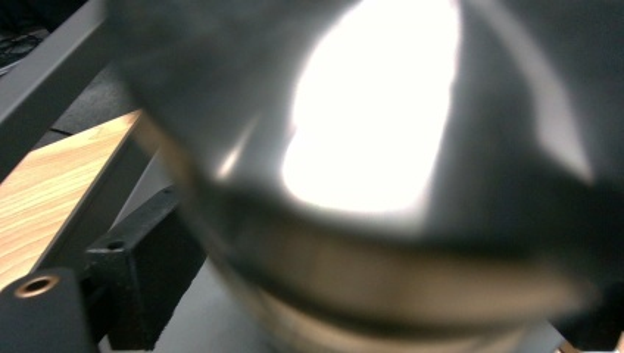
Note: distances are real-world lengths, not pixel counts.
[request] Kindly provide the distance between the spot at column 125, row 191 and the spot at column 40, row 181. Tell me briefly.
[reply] Around 84 mm, point to point.
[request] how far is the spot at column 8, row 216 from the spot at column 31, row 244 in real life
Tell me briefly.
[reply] roughly 37 mm
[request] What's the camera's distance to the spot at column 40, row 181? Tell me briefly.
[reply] 265 mm from the camera.
